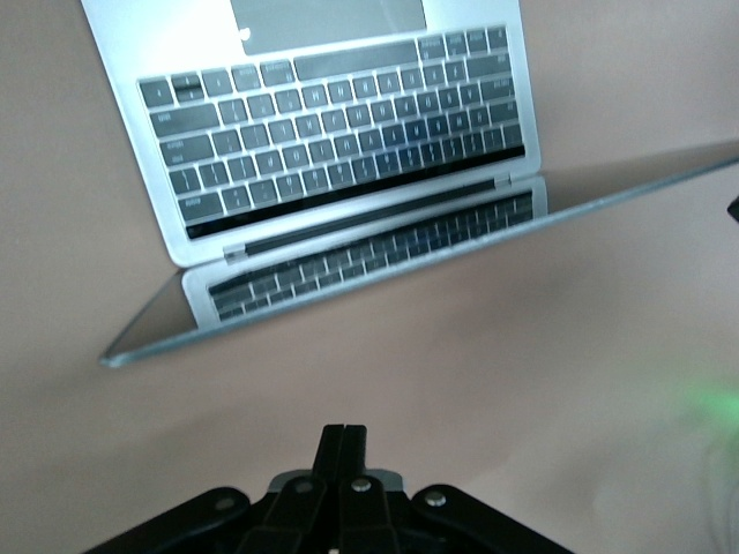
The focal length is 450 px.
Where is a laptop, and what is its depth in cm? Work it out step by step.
Pixel: (314, 137)
Edge pixels: (139, 164), (532, 108)
Size in pixels = √((532 - 139)² + (164 - 108)²) = 397 px
Physical size ≈ 30.1 cm
Depth = focal length · physical size / size in pixels = 450 · 30.1 / 397 = 34.1 cm
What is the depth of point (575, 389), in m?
0.44
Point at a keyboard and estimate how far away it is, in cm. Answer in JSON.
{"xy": [278, 137], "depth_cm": 30.9}
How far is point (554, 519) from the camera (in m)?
0.46
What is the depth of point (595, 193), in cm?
40.7
